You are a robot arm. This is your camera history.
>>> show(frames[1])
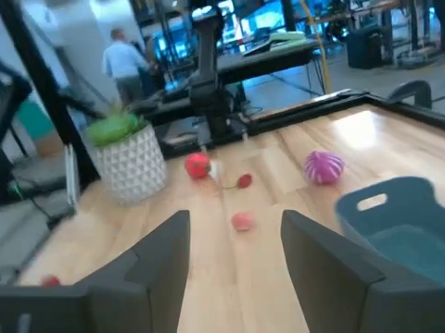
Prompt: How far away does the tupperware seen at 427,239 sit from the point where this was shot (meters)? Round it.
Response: 0.3 m

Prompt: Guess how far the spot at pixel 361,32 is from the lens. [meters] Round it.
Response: 4.3 m

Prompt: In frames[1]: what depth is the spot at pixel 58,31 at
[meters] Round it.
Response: 4.5 m

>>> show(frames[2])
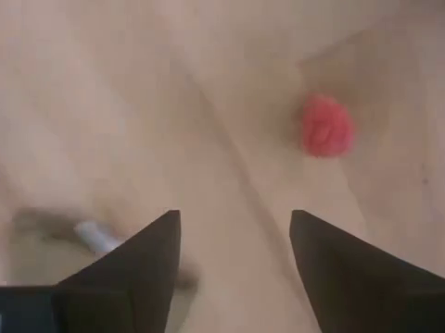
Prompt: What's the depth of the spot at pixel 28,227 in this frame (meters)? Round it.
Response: 0.2 m

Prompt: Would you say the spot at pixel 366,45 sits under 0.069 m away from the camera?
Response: no

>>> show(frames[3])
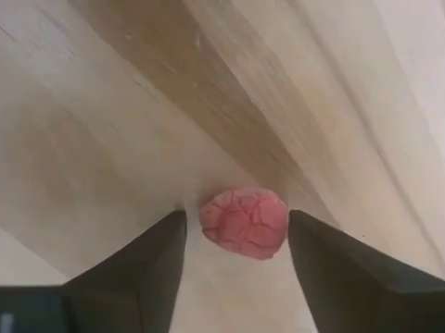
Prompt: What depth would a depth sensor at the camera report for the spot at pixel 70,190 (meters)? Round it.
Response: 0.1 m

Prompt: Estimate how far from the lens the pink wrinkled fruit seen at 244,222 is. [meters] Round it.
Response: 0.1 m

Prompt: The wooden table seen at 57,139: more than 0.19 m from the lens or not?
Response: no

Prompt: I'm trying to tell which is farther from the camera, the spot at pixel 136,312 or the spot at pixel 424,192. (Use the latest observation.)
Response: the spot at pixel 424,192

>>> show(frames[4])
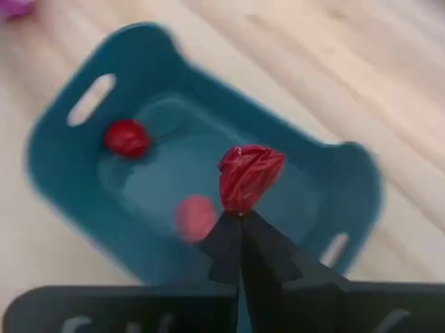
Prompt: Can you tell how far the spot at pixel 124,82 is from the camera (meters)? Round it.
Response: 0.2 m

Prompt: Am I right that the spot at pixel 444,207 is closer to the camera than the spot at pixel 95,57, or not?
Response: no

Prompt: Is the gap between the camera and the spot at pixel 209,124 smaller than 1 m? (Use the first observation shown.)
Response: yes

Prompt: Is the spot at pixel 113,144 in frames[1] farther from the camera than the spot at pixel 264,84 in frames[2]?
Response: yes

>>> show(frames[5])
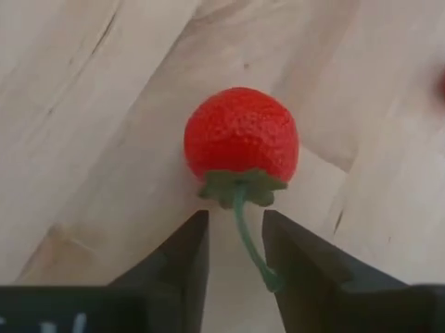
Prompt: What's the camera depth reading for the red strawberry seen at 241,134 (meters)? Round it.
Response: 0.1 m

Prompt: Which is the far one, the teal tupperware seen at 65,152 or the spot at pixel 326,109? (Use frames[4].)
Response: the spot at pixel 326,109

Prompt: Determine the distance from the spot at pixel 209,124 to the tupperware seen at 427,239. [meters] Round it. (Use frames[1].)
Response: 0.5 m

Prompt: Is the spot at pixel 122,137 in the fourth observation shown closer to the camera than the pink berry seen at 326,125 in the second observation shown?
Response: no

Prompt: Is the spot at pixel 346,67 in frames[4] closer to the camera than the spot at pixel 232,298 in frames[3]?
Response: no

